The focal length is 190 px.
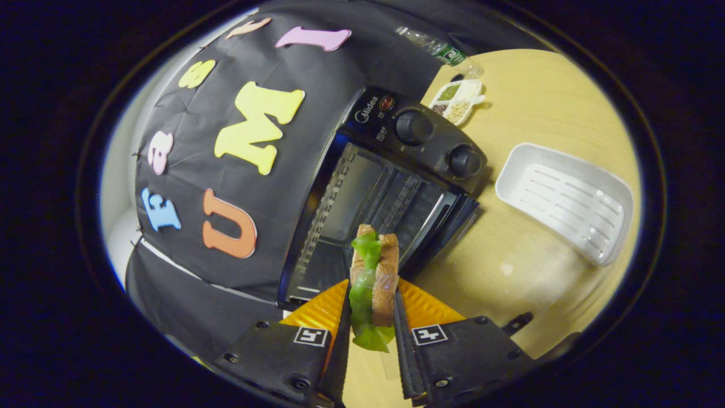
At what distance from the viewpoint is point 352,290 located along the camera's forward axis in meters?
0.112

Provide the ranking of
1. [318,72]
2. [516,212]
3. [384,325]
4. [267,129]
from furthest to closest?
[267,129] > [318,72] > [516,212] > [384,325]

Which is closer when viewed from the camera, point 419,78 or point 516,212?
point 516,212

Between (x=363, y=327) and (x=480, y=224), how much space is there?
0.192m

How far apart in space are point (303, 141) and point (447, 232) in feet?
1.805

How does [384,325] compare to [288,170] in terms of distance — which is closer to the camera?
[384,325]

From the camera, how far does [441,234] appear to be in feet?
0.730

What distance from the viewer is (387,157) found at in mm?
162

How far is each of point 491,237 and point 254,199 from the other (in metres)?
0.751

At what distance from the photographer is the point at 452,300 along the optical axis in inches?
7.43

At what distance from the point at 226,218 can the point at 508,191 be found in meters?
0.919

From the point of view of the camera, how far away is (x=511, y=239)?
150mm

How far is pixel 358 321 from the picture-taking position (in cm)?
9.9

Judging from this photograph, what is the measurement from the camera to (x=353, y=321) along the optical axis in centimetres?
10.0

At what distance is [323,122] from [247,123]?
28.9 centimetres

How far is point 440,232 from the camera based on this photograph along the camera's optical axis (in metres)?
0.225

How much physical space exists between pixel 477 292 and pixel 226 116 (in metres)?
0.867

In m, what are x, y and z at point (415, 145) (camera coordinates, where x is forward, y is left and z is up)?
(0.154, -0.046, 0.065)

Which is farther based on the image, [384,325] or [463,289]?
[463,289]

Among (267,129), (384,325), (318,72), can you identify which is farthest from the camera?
(267,129)

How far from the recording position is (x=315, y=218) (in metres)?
0.174

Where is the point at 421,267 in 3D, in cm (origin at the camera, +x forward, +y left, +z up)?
(23.9, -8.0, -9.6)

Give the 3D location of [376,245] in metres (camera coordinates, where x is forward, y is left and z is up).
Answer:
(0.127, -0.008, -0.030)
